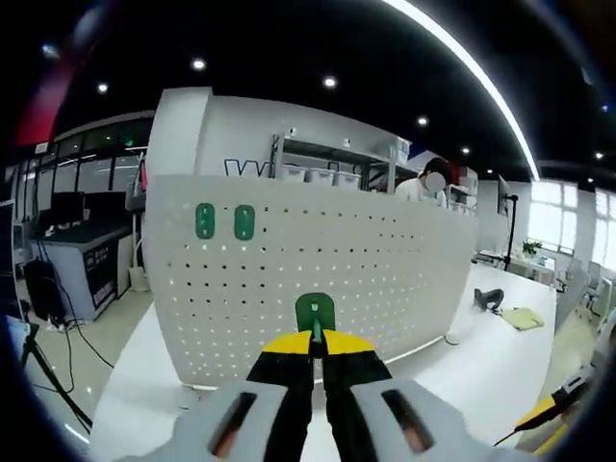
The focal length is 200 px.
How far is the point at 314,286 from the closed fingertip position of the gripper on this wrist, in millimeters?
169

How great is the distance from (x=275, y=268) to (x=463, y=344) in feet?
1.968

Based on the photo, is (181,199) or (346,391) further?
(181,199)

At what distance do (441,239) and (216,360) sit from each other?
1.608 ft

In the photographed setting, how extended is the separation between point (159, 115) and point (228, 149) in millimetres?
1119

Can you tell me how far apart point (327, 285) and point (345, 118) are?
3187 mm

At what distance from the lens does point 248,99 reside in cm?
226.5

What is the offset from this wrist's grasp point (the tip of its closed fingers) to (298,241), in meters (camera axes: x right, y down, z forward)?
(-0.016, -0.043, 0.147)

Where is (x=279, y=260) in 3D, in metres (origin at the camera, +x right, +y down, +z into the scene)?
(-0.044, 0.033, 0.267)

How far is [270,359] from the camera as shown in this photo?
7.4 cm

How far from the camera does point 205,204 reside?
22.4 cm

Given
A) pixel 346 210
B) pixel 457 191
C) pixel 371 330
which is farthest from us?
pixel 457 191

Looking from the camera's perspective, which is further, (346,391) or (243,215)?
(243,215)

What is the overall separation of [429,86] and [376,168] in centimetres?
161.7

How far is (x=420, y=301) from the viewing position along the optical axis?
0.387 metres

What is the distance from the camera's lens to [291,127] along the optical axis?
8.335 ft

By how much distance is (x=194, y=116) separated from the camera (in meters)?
1.843

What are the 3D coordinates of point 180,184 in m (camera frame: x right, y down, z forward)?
(-0.164, -0.064, 0.208)

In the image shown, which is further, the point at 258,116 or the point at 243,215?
the point at 258,116

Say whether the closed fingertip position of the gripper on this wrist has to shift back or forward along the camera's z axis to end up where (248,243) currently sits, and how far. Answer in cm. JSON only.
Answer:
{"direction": "forward", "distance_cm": 12.6}

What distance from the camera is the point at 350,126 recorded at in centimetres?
285.2

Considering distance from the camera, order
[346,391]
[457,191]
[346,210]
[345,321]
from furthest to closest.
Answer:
1. [457,191]
2. [345,321]
3. [346,210]
4. [346,391]

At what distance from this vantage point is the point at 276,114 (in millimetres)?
2441

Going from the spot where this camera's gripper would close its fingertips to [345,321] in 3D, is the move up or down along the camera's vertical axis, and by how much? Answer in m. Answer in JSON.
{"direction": "down", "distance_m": 0.097}

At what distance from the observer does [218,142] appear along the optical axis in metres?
2.250

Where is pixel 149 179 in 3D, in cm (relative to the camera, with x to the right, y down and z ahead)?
(-193.9, -66.9, 177.0)

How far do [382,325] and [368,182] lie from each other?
2929 mm
